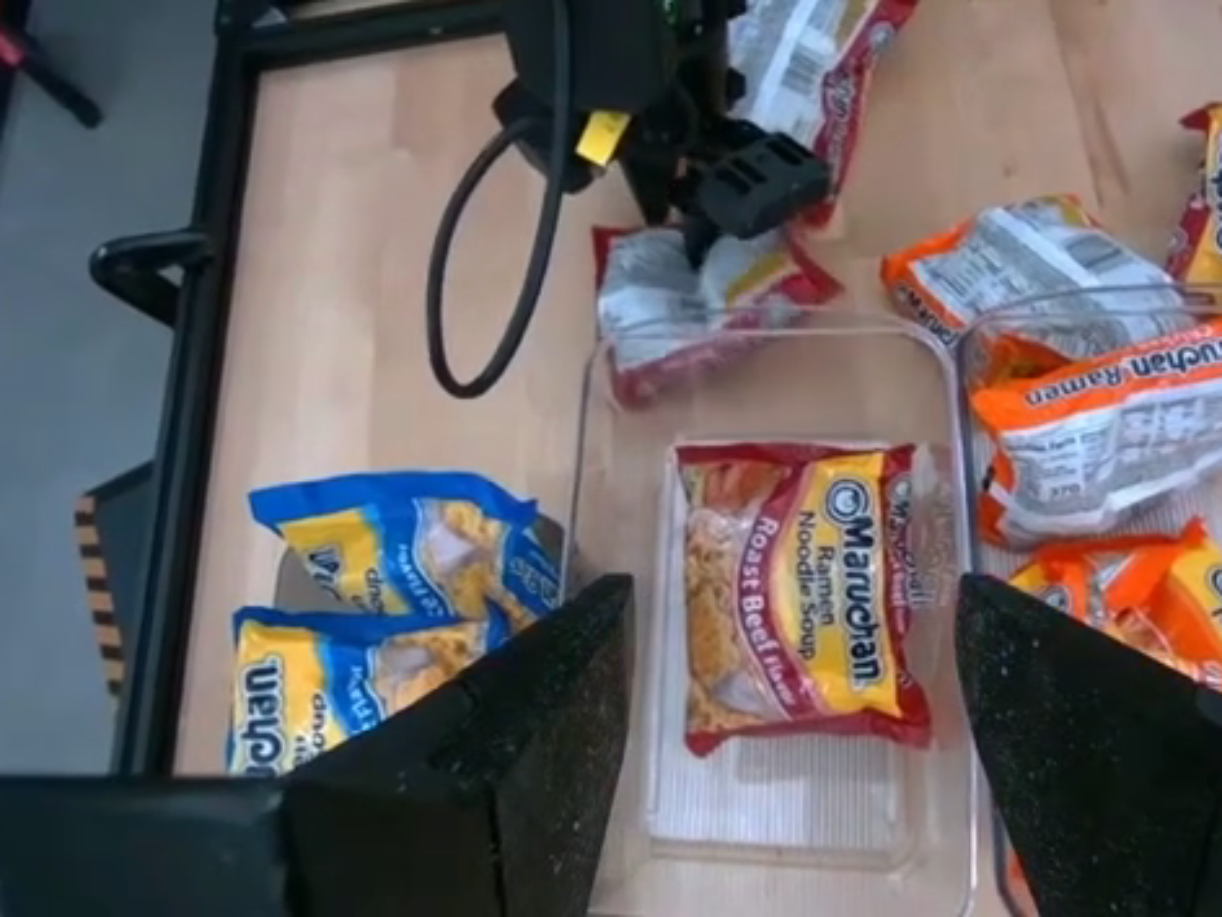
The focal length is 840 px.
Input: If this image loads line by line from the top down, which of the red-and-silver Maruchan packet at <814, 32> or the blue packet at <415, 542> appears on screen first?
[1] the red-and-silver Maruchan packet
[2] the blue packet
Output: 1
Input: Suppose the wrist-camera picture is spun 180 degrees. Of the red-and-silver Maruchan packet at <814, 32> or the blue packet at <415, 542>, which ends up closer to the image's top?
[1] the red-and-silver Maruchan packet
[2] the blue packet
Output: 2
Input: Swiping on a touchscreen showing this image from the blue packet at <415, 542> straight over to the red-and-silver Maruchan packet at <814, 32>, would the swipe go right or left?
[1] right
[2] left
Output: 1
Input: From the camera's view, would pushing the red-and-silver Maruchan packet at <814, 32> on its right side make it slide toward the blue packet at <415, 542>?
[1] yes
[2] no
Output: 1
